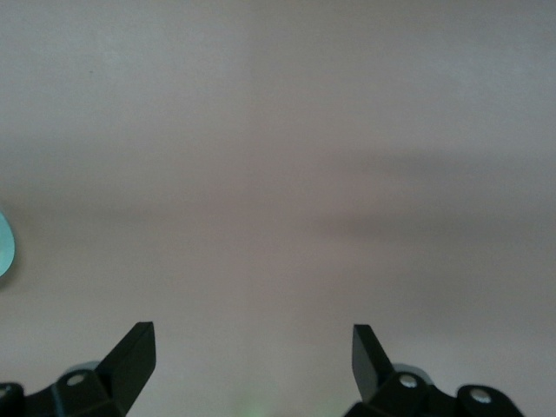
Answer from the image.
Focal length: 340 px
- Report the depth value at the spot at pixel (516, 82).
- around 46.1 centimetres
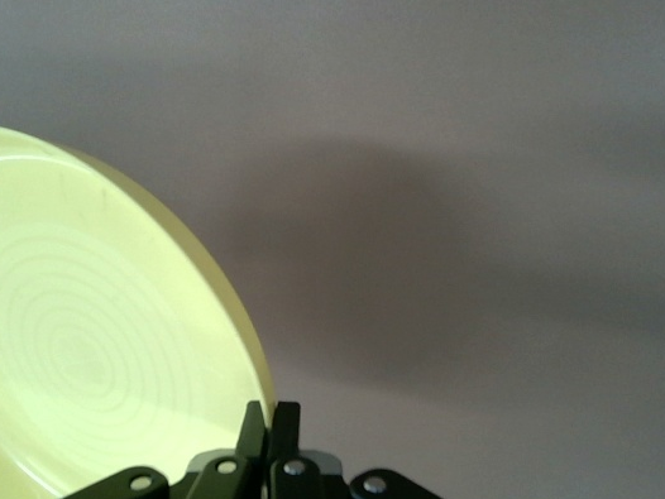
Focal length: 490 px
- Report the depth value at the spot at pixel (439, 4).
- around 28.6 centimetres
